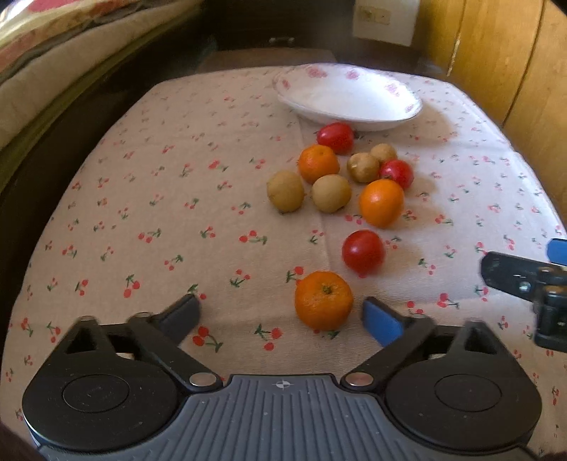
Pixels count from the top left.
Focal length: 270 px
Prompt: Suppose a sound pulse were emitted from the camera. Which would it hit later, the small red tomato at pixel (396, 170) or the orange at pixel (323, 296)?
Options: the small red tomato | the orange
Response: the small red tomato

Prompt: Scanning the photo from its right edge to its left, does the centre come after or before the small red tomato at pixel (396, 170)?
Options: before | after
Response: after

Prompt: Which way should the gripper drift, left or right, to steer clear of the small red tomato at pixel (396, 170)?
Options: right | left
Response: left

